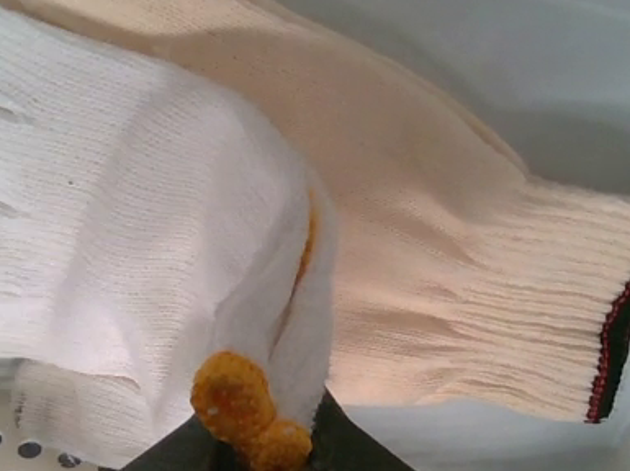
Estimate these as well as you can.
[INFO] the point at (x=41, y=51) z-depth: 16.6 cm
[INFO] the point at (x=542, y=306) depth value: 19.0 cm
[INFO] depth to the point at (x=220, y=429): 9.3 cm
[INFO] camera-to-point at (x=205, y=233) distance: 16.5 cm
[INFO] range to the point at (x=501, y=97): 18.4 cm
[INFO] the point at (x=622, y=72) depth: 18.0 cm
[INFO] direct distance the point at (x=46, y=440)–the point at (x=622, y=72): 20.9 cm
